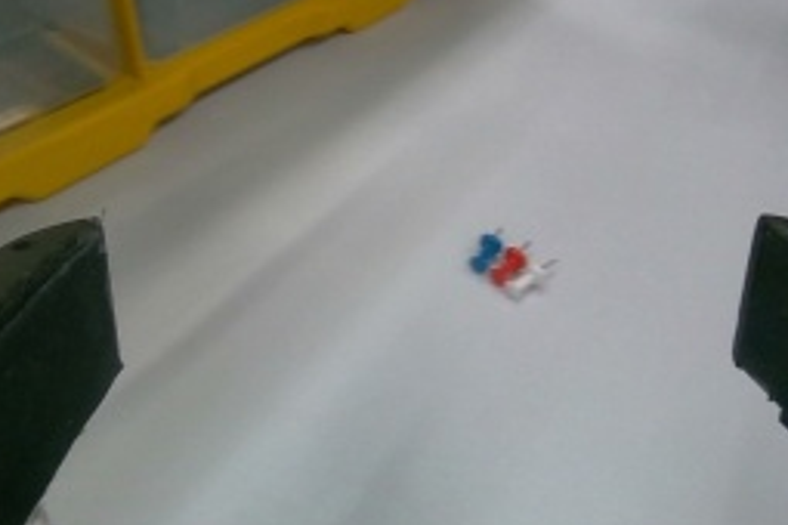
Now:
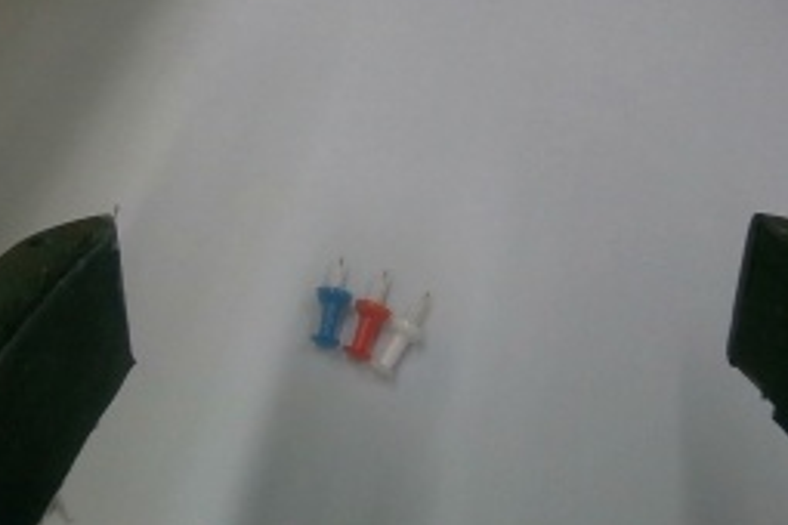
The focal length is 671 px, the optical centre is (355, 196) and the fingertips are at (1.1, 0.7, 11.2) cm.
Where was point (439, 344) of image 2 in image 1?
[557, 291]
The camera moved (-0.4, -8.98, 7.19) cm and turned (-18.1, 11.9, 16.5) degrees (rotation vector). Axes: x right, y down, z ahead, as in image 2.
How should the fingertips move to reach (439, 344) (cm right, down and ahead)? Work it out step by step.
Same point in image 1: (557, 291)
Lens distortion: small
With the camera's turn undone = (557, 291) rotated by (18.1, -11.9, -16.5) degrees = (403, 39)
Parallax in y = 39 - 344 = -305 px
Pixels from centre = 39 - 196 = -157 px
Depth = (focal length * move down - pixels from centre * move ahead) / parallax = (671 * (-8.98) - (-157) * 7.19) / (-305) = (-6025.58 - (-1128.83)) / (-305) = -4896.75 / (-305) = 16.1 cm
Right of the camera = (x - centre x) * depth / focal length = (439 - 355) * 16.1 / 671 = 2.0 cm
Down from the camera = (y - centre y) * depth / focal length = (344 - 196) * 16.1 / 671 = 3.6 cm
Offset = (right, down, depth) - fingertips = (2.0, 3.6, 16.1) - (1.1, 0.7, 11.2) = (0.9, 2.9, 4.9) cm
If I closed now, would that point be between the fingertips? no
